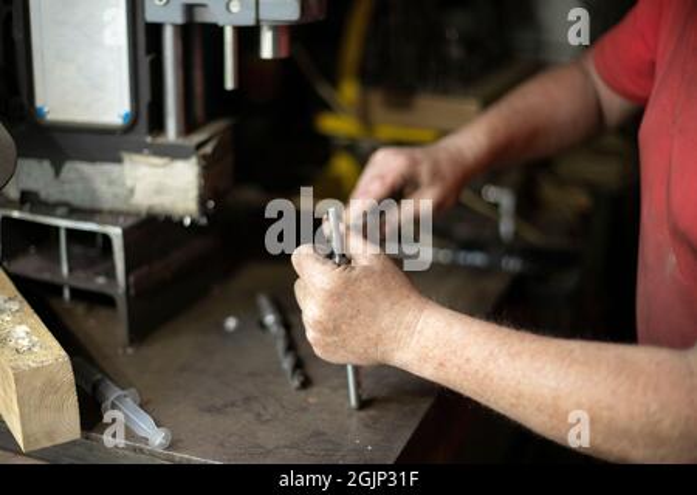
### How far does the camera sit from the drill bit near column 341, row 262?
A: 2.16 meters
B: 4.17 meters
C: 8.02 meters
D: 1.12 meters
D

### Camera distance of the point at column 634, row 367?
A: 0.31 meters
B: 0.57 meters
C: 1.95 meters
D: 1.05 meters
D

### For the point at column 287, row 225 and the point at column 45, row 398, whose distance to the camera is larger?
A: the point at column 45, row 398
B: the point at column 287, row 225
B

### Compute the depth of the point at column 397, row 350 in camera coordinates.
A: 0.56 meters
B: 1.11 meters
B

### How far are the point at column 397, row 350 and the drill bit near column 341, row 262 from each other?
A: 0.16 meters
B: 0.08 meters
B

